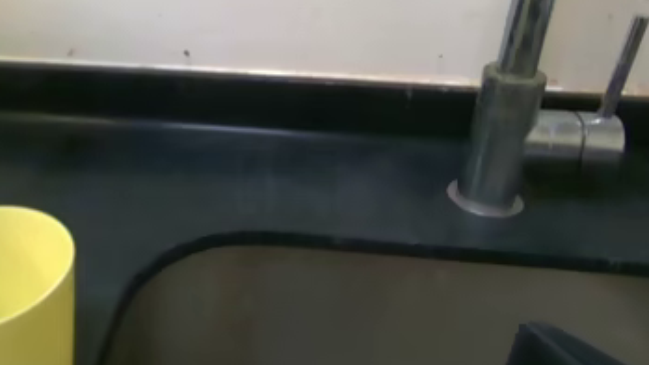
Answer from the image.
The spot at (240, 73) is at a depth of 48 cm.
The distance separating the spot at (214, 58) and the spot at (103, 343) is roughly 26 cm.
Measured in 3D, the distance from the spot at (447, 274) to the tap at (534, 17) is 16 cm.
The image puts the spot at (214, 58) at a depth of 48 cm.
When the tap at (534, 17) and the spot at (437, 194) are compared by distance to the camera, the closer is the tap at (534, 17).
